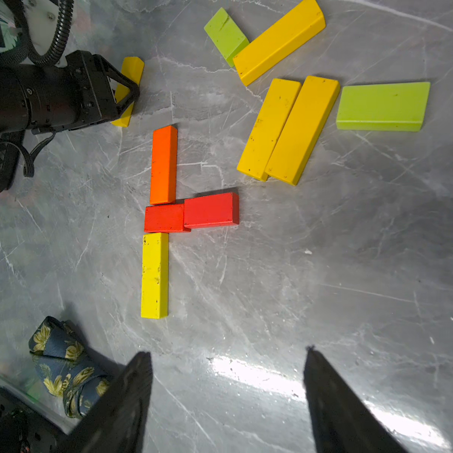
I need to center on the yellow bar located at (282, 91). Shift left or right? right
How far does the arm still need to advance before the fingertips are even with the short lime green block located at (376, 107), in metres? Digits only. 0.157
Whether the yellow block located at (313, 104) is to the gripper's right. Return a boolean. true
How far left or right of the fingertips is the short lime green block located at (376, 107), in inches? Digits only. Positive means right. 4.9
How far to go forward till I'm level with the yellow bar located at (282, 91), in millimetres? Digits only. 204
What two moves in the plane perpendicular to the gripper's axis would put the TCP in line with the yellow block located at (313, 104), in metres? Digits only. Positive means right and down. [0.082, -0.074]
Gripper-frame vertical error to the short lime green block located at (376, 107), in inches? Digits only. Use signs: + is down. -2.9
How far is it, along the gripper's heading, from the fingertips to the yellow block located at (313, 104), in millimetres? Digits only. 182
